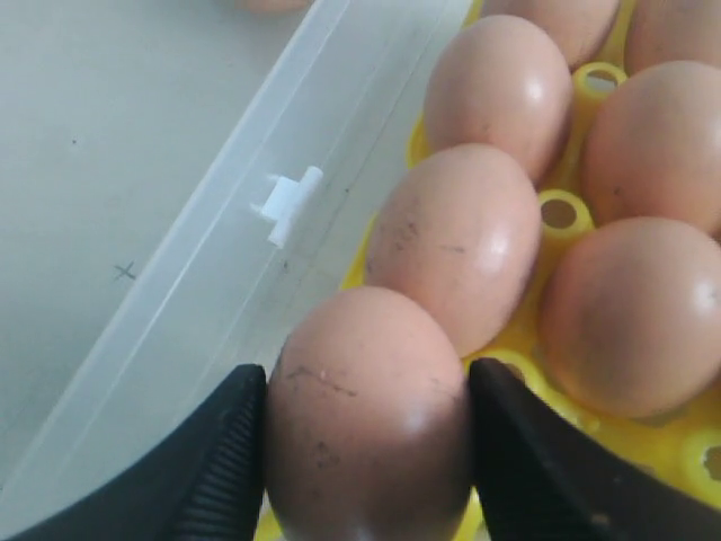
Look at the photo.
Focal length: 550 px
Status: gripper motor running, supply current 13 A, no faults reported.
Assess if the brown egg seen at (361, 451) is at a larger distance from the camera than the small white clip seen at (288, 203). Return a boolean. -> False
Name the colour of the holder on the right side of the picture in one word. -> Yellow
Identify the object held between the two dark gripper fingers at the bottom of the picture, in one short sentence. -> It is a brown egg.
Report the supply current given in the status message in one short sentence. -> The supply current is 13 A.
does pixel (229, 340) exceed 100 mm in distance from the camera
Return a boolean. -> True
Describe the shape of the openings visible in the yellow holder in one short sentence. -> The openings are round.
